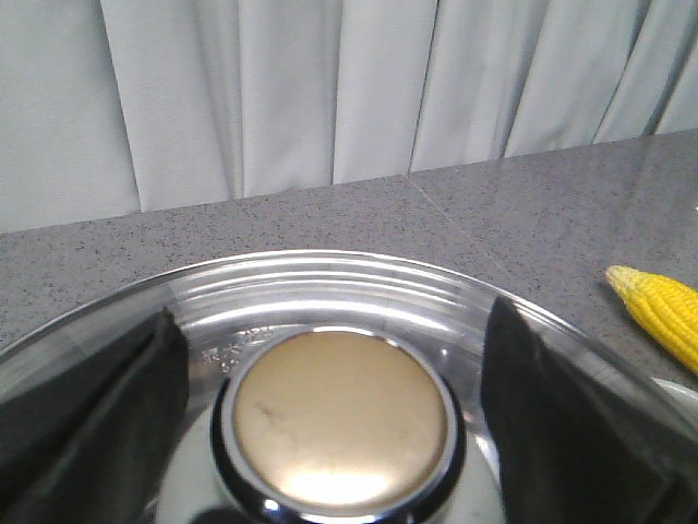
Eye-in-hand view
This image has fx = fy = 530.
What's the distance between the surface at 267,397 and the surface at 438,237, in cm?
40.8cm.
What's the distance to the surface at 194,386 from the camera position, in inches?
7.7in.
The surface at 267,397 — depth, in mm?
98mm.
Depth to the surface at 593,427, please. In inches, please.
3.0in.
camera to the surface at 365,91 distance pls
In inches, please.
20.2in.
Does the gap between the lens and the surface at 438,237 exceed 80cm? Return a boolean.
False
